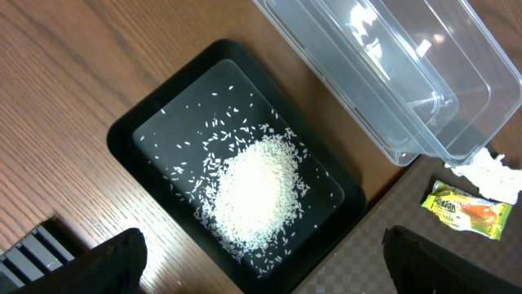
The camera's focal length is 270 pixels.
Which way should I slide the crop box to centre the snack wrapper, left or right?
Right
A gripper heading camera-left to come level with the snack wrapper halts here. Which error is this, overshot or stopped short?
Overshot
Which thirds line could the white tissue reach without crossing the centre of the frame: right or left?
Right
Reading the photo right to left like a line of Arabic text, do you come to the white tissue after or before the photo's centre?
Before
